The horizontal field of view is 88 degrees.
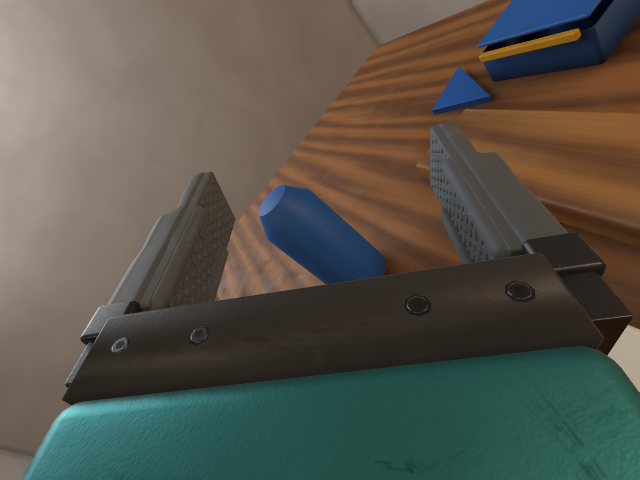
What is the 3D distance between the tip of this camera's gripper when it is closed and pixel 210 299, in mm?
72

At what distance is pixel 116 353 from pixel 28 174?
214.3 cm

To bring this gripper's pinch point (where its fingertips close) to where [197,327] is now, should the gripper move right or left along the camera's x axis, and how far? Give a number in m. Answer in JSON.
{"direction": "left", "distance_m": 0.027}

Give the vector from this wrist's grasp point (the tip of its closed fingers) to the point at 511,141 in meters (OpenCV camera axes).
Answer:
(0.198, -0.074, 0.195)

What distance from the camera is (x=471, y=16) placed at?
64.7 cm

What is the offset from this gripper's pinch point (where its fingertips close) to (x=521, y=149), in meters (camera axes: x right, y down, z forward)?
(0.199, -0.061, 0.179)

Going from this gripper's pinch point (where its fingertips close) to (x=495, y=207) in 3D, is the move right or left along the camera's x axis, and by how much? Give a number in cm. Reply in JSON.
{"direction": "right", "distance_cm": 4.7}

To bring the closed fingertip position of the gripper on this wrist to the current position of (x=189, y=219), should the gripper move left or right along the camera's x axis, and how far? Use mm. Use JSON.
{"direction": "left", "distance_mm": 49}

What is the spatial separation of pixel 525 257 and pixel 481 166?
0.050 m

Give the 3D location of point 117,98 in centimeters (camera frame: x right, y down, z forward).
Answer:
(-104.6, -73.1, 171.4)

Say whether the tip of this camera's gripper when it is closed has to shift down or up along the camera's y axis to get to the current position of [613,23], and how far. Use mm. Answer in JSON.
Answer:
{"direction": "up", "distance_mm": 197}

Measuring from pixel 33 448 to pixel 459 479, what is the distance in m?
2.902

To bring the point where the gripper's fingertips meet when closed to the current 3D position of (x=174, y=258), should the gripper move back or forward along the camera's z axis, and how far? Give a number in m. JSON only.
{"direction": "back", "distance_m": 0.045}

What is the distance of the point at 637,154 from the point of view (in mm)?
250

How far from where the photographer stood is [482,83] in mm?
494

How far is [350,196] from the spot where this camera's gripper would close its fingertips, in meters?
0.428

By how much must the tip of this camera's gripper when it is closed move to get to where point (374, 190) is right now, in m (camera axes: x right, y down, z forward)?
(0.086, -0.051, 0.381)

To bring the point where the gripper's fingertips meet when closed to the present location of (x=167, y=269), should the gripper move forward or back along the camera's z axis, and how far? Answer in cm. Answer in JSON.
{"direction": "back", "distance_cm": 4.8}

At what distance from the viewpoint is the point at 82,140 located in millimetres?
1701

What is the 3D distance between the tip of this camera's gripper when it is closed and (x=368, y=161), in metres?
0.472
